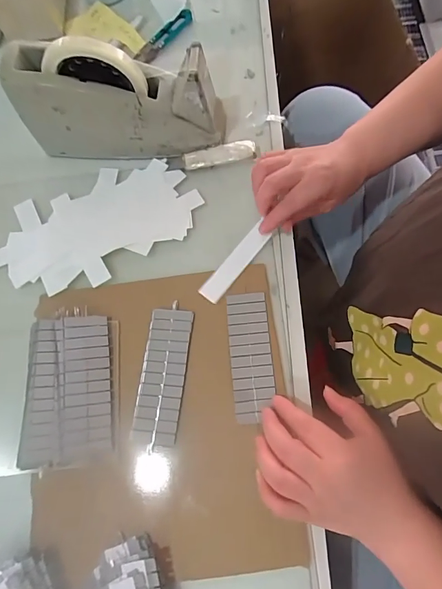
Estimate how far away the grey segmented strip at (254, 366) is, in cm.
37.4
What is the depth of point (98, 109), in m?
0.38
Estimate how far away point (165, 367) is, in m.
0.37
